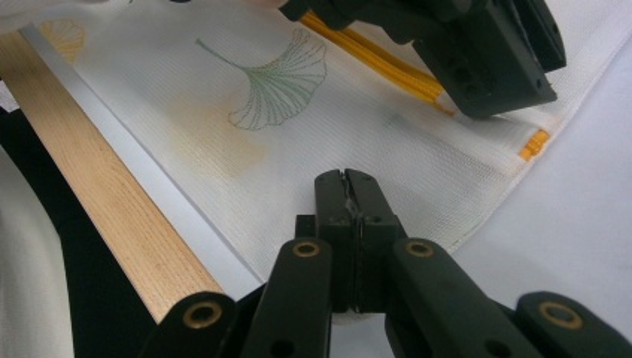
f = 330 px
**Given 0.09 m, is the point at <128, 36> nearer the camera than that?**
Nope

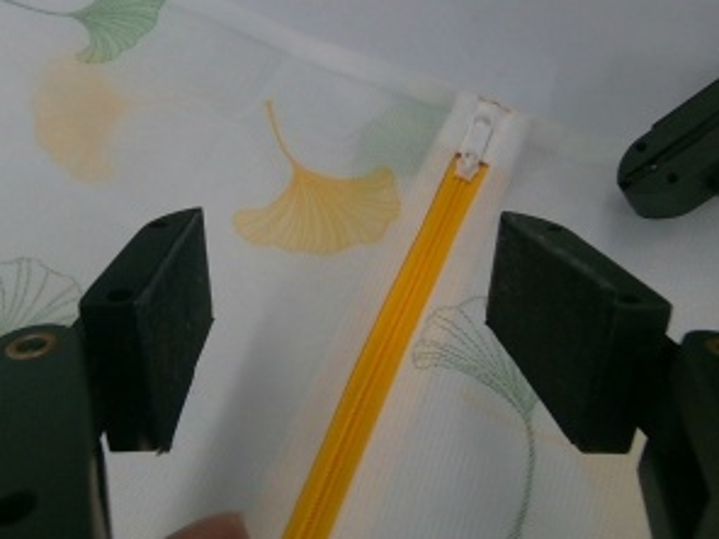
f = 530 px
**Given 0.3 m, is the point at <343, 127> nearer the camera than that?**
Yep

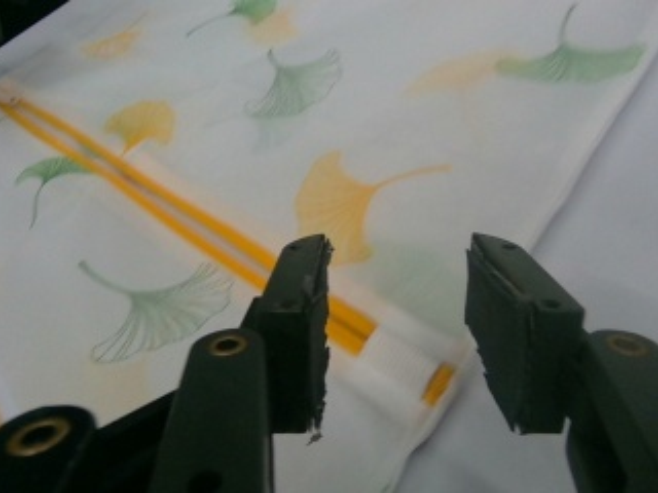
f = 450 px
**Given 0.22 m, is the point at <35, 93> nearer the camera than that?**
Nope

